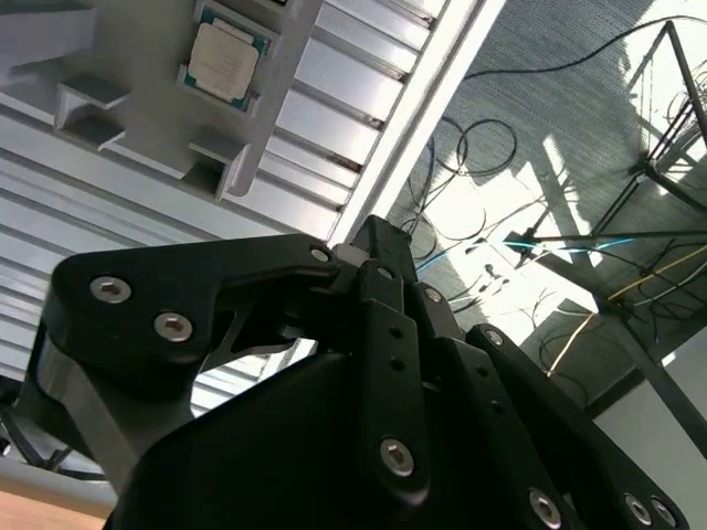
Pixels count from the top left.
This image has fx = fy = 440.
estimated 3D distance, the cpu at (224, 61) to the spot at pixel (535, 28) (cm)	99.4
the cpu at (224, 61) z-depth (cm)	30.4
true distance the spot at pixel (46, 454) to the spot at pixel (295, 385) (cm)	237.3
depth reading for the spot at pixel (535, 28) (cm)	103.5
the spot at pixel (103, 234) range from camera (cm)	40.8
